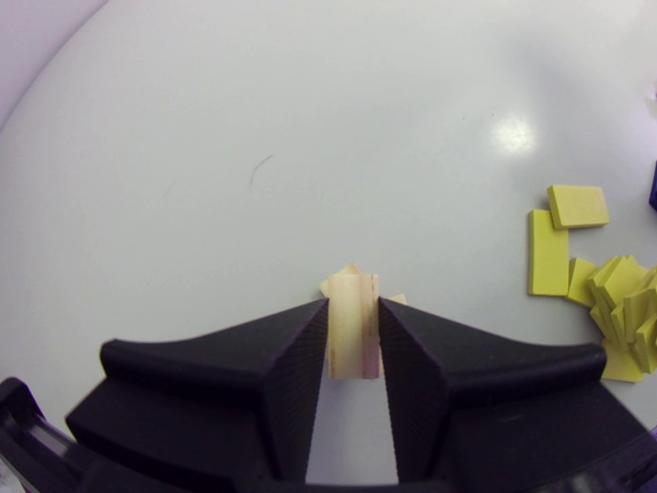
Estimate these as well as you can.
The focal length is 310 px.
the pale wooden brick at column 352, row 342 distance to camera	138 mm.
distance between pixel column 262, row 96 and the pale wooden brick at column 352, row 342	152 mm.
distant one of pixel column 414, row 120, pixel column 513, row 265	Pixel column 414, row 120.
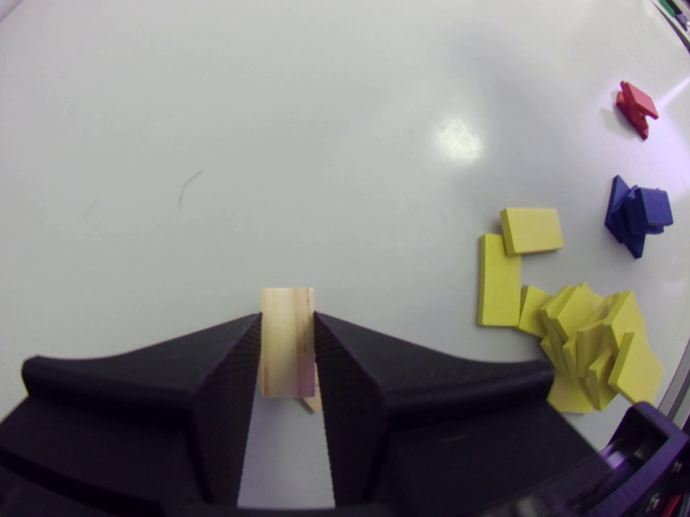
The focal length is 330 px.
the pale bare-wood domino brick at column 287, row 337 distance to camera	139 mm.
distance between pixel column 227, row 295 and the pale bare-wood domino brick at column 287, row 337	33 mm.
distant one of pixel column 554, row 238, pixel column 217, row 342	Pixel column 554, row 238.
